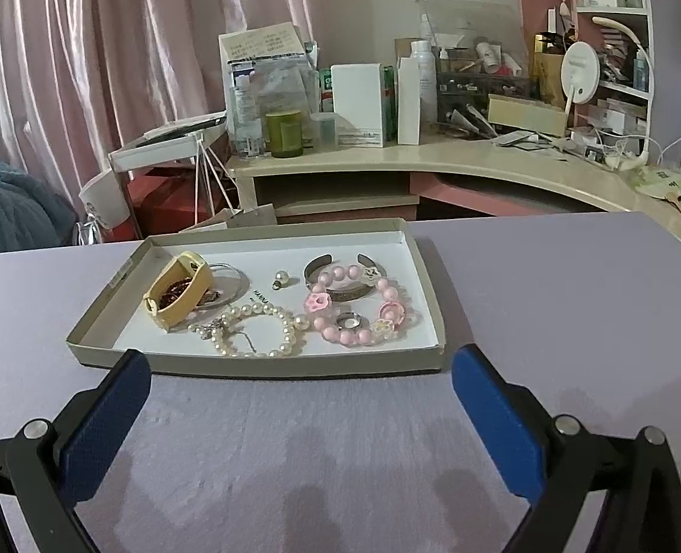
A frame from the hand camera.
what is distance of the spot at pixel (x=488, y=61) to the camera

Around 85.2 cm.

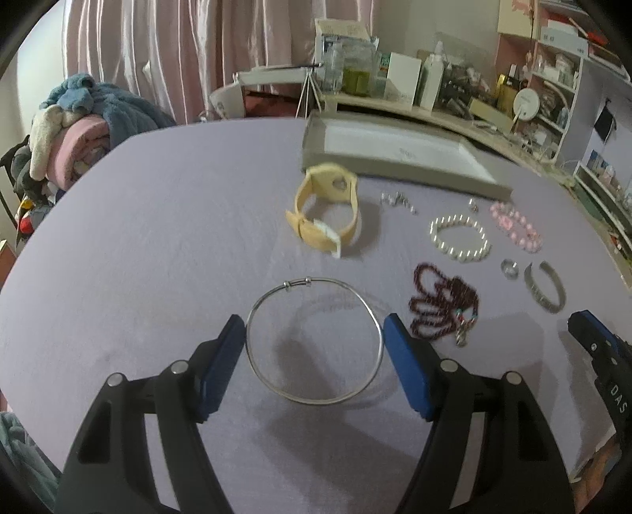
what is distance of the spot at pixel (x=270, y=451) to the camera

Around 9.5 cm.

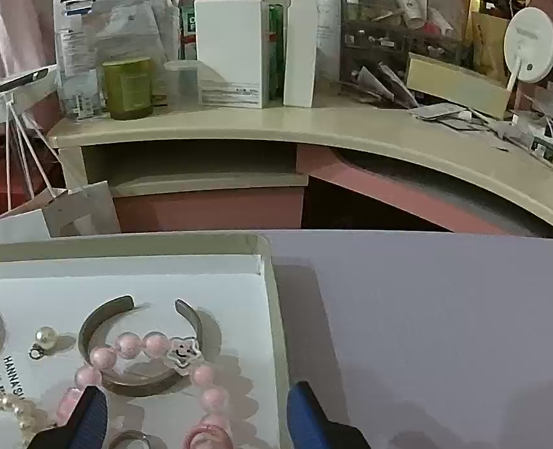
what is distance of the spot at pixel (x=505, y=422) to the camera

Around 16.5 cm.

